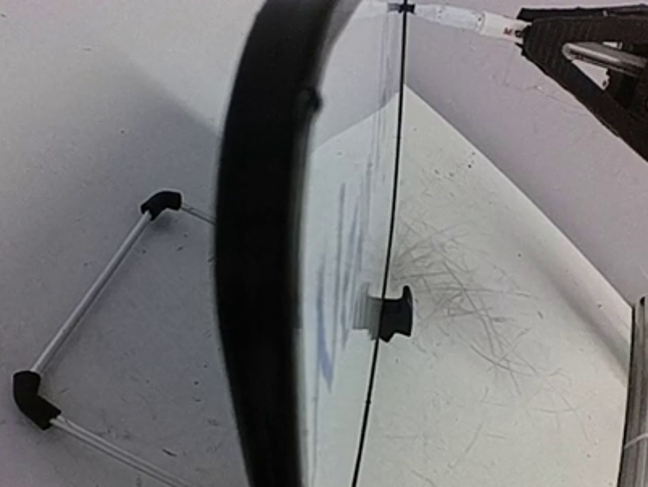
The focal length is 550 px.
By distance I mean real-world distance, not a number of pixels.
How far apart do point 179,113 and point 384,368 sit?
0.234 m

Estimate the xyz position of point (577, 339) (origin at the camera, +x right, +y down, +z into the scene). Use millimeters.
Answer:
(250, 92, 495)

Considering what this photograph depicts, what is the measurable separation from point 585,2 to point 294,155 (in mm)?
706

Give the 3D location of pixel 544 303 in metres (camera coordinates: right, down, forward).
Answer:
(0.213, 0.057, 0.501)

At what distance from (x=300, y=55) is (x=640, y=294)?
2.472 ft

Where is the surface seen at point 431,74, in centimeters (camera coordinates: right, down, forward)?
(14.4, -22.6, 70.5)

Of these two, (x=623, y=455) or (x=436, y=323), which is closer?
(x=436, y=323)

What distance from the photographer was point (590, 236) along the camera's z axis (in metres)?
0.671

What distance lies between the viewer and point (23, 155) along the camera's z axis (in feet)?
0.928

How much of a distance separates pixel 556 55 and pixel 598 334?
40.7cm

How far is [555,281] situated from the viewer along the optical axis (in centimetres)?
55.1

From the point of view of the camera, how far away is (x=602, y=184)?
644mm

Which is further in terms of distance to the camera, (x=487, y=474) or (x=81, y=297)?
(x=487, y=474)

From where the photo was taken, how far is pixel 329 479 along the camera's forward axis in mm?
249

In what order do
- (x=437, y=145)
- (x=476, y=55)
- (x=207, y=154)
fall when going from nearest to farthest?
(x=207, y=154), (x=437, y=145), (x=476, y=55)

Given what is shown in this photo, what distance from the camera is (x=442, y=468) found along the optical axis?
0.959 ft

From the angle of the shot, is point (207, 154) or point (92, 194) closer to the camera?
point (92, 194)

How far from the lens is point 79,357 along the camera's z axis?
0.734ft

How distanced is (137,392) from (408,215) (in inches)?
11.74

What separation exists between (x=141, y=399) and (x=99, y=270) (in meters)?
0.073

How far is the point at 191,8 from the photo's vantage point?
53.6 centimetres

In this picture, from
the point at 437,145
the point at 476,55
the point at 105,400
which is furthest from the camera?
the point at 476,55

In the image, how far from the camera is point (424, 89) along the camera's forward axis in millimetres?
714
